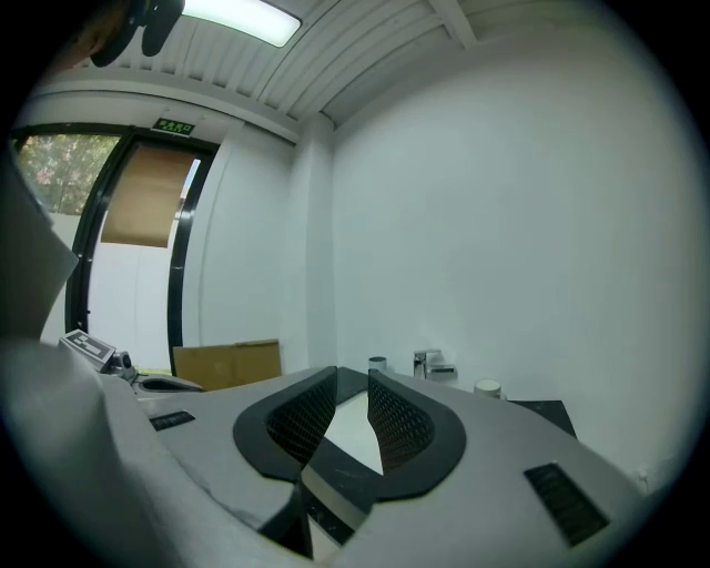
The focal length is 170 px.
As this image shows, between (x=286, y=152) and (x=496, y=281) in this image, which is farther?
(x=286, y=152)

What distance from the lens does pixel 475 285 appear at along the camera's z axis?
0.54m

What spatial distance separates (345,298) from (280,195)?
1057mm

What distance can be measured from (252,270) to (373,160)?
1.09m

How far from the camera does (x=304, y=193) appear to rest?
107.3cm

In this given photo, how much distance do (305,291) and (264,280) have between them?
1.353 feet

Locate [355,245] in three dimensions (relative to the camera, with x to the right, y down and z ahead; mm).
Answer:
(5, -222, 974)

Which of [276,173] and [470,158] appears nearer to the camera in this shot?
[470,158]

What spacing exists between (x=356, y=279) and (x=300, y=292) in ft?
1.14

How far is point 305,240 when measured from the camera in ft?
3.23

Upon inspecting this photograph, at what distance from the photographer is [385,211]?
84.3cm

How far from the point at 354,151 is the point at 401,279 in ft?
3.40

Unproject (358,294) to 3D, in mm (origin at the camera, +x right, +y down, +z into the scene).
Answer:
(24, 62, 929)

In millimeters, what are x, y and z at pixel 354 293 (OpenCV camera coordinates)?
(-1, 58, 952)

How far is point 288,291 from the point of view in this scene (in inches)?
42.20

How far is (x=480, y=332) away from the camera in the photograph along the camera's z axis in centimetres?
50.8

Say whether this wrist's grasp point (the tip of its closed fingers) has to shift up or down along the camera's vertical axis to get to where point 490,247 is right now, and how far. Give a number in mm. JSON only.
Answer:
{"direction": "up", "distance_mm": 181}

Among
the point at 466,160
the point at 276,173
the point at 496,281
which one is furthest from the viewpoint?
the point at 276,173

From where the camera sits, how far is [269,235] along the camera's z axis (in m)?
1.18

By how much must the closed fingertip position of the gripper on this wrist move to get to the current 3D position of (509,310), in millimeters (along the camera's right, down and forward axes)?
(534, 38, 341)

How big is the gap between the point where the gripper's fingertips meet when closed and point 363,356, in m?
0.84

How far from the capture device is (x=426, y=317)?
658 millimetres

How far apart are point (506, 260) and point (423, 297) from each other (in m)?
0.35

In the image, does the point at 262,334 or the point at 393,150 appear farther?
the point at 262,334

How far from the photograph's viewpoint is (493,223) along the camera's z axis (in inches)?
19.57

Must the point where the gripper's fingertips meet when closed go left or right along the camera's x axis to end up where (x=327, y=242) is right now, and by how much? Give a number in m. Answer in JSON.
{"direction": "left", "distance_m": 0.172}

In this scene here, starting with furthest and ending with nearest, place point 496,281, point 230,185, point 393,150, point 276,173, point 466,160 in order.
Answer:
point 276,173 > point 230,185 > point 393,150 > point 466,160 > point 496,281
